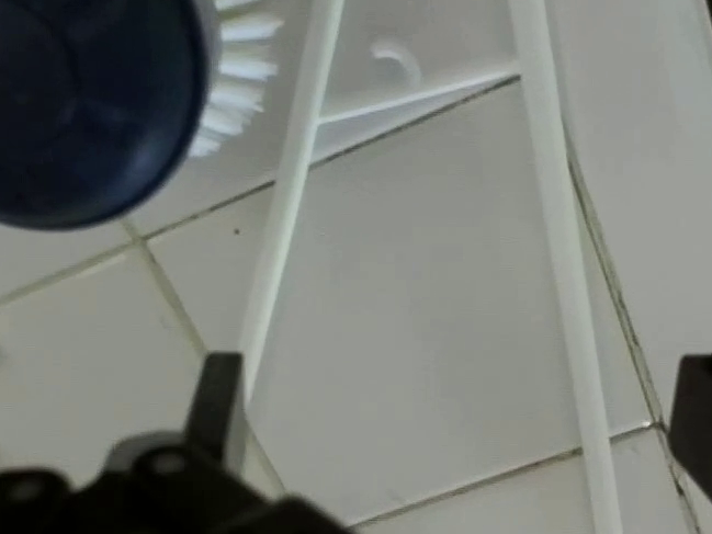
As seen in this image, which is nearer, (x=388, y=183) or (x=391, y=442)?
(x=388, y=183)

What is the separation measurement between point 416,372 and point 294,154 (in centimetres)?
7.2

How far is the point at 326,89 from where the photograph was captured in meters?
0.20

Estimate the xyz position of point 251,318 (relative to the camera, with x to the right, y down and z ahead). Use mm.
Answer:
(-29, 14, 223)

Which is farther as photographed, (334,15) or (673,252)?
(673,252)

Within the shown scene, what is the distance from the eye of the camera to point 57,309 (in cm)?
22.1

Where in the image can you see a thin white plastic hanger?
(552, 158)

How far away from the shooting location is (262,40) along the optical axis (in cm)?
19.6

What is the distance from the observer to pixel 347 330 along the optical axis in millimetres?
225

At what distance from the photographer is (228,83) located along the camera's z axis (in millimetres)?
198

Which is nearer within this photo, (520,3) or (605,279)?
(520,3)

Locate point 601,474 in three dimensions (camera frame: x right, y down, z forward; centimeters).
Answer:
(7.3, 6.2, 24.3)

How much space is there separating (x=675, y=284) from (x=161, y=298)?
0.14 meters

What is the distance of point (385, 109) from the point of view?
202mm

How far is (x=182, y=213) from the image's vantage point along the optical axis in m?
0.21

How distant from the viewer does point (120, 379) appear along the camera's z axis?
229 millimetres

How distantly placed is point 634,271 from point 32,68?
6.35 inches
